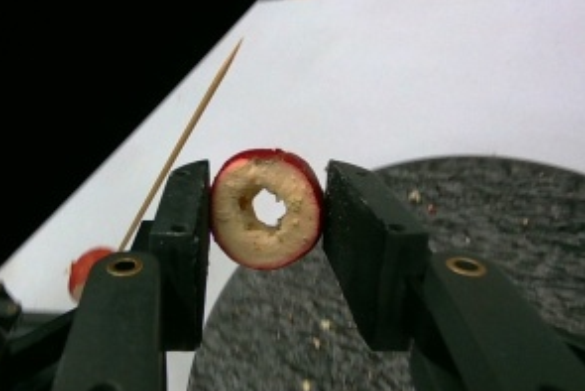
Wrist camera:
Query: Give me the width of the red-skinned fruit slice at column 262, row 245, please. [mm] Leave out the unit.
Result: 22
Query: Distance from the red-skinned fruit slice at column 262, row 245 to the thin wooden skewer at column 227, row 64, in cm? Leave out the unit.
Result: 43.0
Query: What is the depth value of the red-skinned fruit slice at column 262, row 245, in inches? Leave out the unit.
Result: 3.4
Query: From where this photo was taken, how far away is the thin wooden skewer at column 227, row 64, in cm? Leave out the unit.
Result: 49.3
